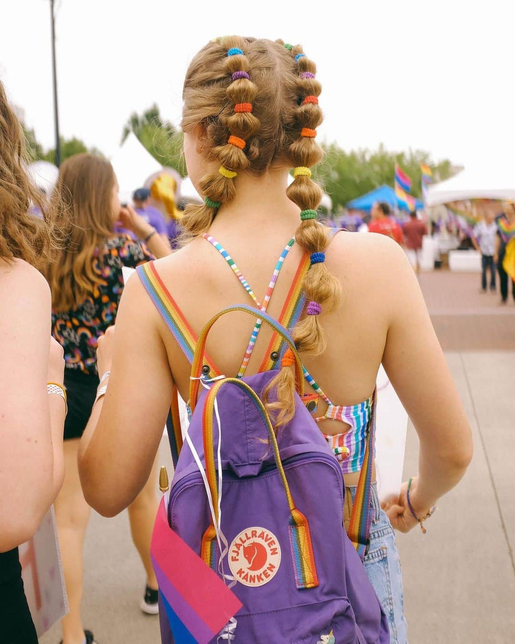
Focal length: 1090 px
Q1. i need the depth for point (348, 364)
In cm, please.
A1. 130.7

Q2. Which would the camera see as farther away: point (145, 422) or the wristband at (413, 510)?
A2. wristband at (413, 510)

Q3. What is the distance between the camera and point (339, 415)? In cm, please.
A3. 130.8

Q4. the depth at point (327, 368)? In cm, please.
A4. 129.8

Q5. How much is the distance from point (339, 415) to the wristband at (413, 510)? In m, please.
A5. 0.307

